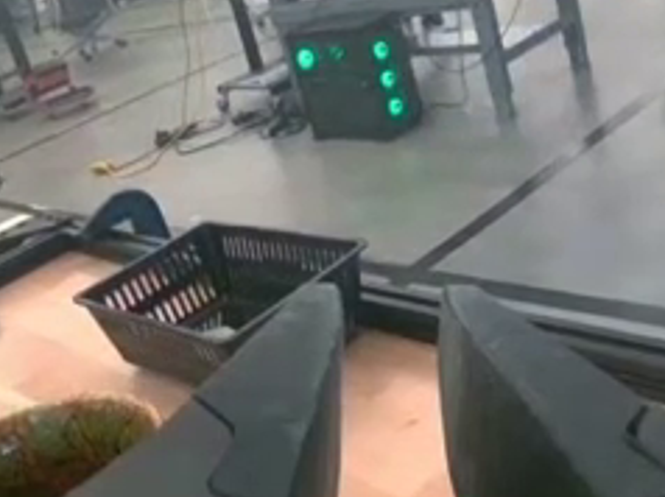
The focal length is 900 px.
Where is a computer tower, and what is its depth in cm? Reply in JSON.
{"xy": [347, 54], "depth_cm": 383.0}
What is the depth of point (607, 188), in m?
2.784
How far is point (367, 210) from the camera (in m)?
3.189
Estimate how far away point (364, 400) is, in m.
0.456
